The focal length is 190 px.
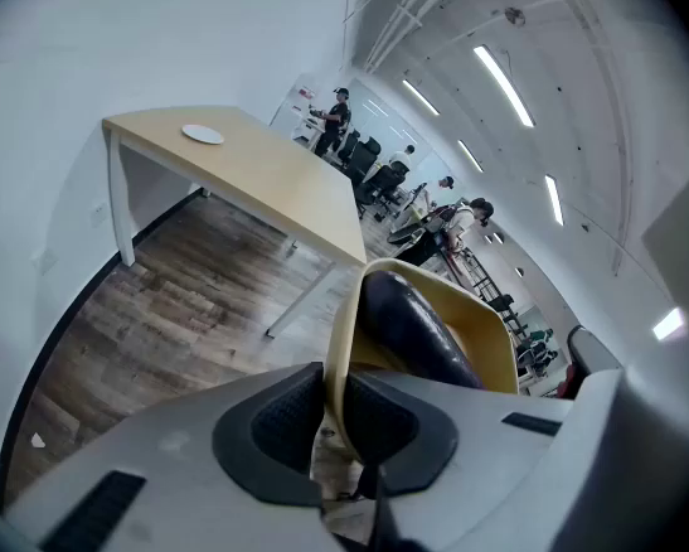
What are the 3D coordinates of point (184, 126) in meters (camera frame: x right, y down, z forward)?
(-0.507, -0.489, 0.390)

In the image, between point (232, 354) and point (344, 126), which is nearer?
point (232, 354)

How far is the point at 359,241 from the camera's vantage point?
2.299ft

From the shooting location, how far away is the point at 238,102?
878mm

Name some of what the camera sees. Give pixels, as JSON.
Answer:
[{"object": "eggplant", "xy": [416, 323]}]

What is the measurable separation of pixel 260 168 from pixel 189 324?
0.79 m

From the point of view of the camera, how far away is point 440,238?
73.82 inches

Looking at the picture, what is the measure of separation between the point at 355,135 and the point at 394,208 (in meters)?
2.22

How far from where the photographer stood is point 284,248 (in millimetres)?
1519

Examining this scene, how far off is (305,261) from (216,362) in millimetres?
1055

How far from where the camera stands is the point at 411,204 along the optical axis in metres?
3.62

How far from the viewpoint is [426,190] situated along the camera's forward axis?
3399 mm

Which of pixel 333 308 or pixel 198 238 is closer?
pixel 198 238

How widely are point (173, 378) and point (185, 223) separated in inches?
38.62

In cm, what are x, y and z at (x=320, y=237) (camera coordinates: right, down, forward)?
(-6.8, -11.1, 53.8)

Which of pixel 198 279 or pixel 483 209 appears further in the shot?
pixel 483 209

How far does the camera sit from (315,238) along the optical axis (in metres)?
0.54

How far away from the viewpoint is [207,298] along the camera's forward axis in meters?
0.87
